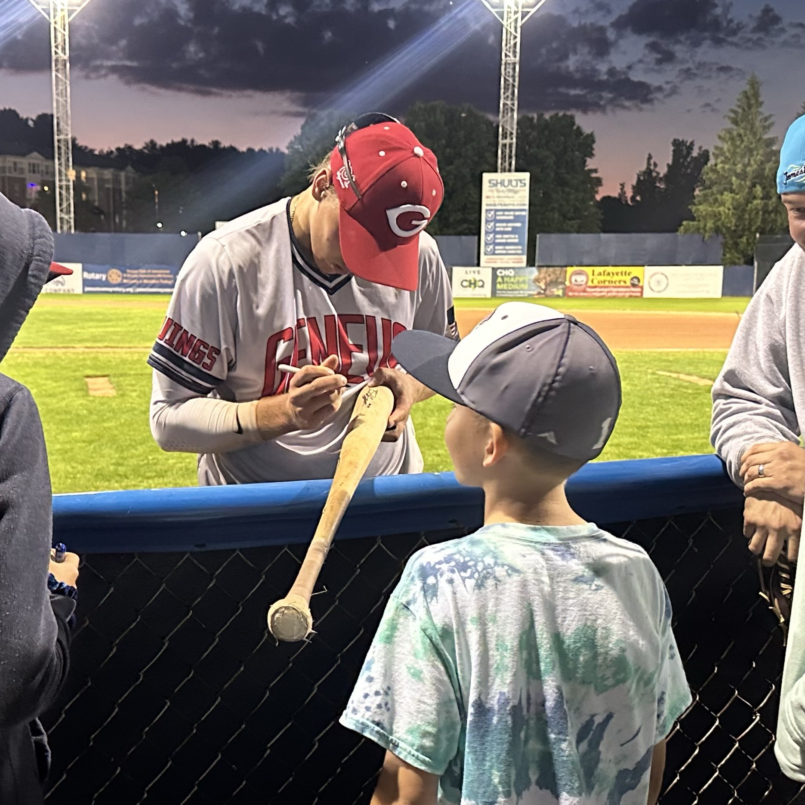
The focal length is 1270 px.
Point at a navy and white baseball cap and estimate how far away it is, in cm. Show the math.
Pixel: (525, 376)
Edges: (399, 336), (619, 406)
Span in pixels = √((619 − 399)² + (406 − 336)²) = 231 px
Physical span ≈ 27.8 cm
Depth = focal length × physical span / span in pixels = 1270 × 27.8 / 231 = 152.8 cm
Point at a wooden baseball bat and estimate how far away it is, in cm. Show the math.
Pixel: (336, 504)
Edges: (282, 639), (384, 386)
Span in pixels = √((384 − 282)² + (639 − 386)²) = 273 px
Physical span ≈ 38.8 cm
Depth = focal length × physical span / span in pixels = 1270 × 38.8 / 273 = 180.5 cm
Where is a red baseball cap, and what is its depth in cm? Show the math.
Pixel: (387, 203)
Edges: (385, 283), (387, 122)
Span in pixels = √((387 − 385)² + (283 − 122)²) = 161 px
Physical span ≈ 25.4 cm
Depth = focal length × physical span / span in pixels = 1270 × 25.4 / 161 = 200.4 cm
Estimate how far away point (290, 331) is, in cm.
208.1
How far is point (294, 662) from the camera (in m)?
1.974
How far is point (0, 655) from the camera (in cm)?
142.2
